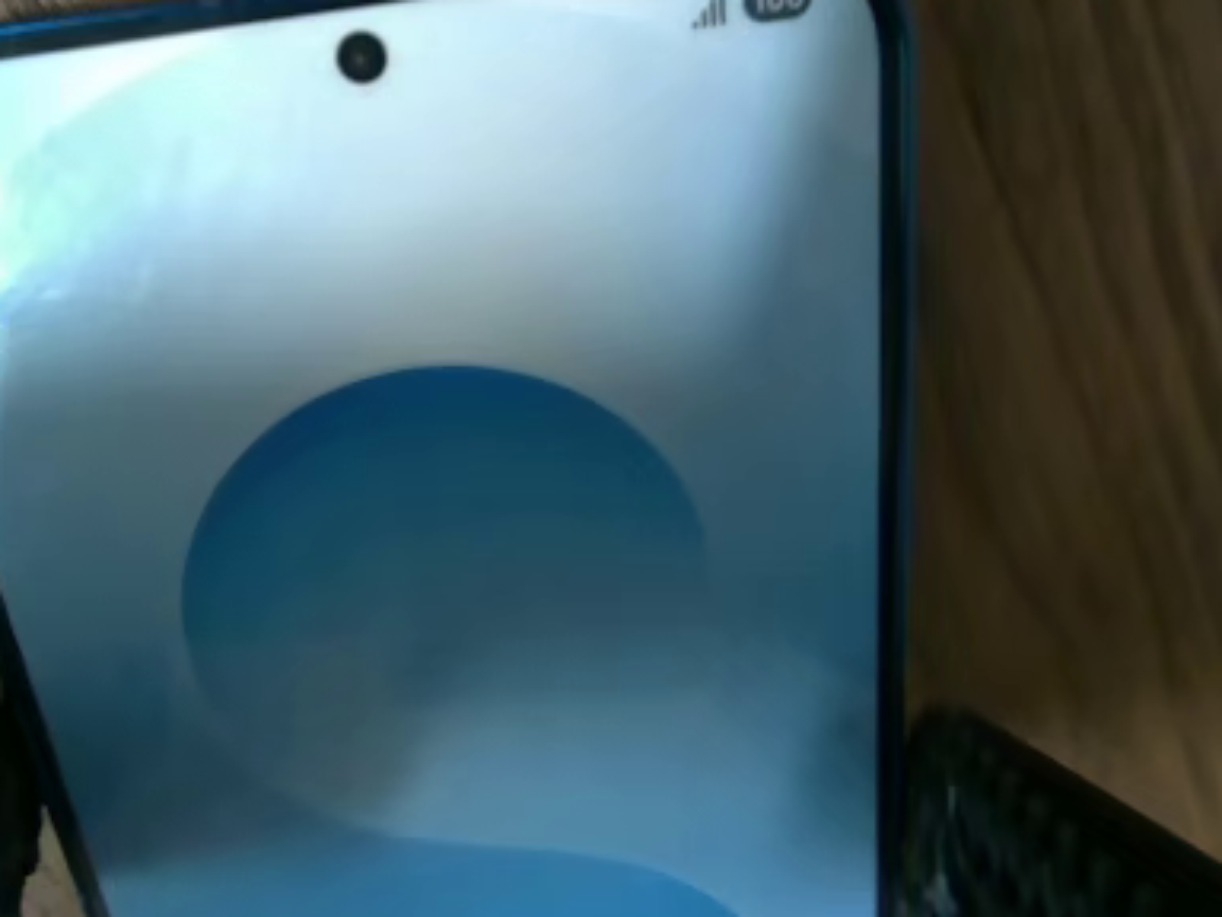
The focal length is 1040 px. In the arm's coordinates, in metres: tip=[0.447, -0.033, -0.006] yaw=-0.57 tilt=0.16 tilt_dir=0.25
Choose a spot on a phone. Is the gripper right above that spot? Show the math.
Phone: pixel (386, 269)
Where the gripper would land: (465, 759)
Error right in the image: about -0.006 m
Error up in the image: about 0.046 m
Image right, in the arm's axes = (cos(yaw), sin(yaw)) = (cos(-0.57), sin(-0.57)) = (0.842, -0.540)
Image up, in the arm's axes = (-sin(yaw), cos(yaw)) = (0.540, 0.842)
Move = error right * image right + error up * image up = -0.006 * (0.842, -0.540) + 0.046 * (0.540, 0.842) = (0.020, 0.042) m
New position = tip + move = (0.447, -0.033) + (0.020, 0.042) = (0.467, 0.009) m
Distance to move = sqrt(0.020^2 + 0.042^2) = 0.047 m
Lined up (within 0.02 m)? 0.047 >= 0.02, so no
